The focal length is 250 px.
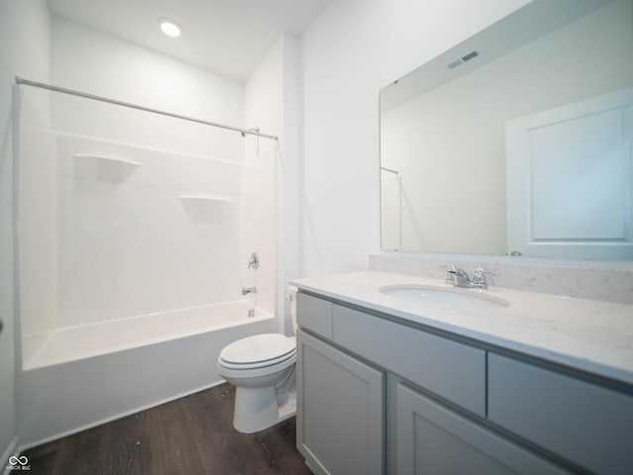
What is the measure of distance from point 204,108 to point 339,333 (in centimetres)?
268

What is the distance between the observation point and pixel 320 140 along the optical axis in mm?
1905

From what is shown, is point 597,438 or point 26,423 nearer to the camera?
point 597,438

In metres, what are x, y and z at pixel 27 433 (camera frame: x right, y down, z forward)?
(-1.56, 1.06, 1.35)

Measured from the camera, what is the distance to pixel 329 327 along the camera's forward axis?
1.02 meters

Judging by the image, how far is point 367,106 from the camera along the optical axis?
154 centimetres

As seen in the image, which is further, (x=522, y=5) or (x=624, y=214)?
(x=522, y=5)

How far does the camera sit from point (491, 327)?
58 cm

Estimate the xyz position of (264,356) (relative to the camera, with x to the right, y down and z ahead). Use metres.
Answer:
(-0.30, 0.68, 1.43)

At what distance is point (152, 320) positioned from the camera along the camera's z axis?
2.25m

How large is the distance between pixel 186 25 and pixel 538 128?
8.25 ft

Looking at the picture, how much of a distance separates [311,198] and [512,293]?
4.74ft

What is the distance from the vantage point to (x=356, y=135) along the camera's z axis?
5.28 ft

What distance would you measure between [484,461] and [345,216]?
132 cm

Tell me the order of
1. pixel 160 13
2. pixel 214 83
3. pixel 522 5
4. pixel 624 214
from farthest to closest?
1. pixel 214 83
2. pixel 160 13
3. pixel 522 5
4. pixel 624 214

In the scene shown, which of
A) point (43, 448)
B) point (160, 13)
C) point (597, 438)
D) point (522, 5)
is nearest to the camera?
point (597, 438)

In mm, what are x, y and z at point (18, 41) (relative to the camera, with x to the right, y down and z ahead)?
(-1646, -1084, 1381)

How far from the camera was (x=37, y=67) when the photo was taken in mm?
1665

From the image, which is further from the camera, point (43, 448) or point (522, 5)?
point (43, 448)

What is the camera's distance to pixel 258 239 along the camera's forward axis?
2.46 metres

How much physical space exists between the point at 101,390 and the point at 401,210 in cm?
208

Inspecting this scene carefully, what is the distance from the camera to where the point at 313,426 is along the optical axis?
1116 millimetres

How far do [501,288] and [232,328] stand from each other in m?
1.78
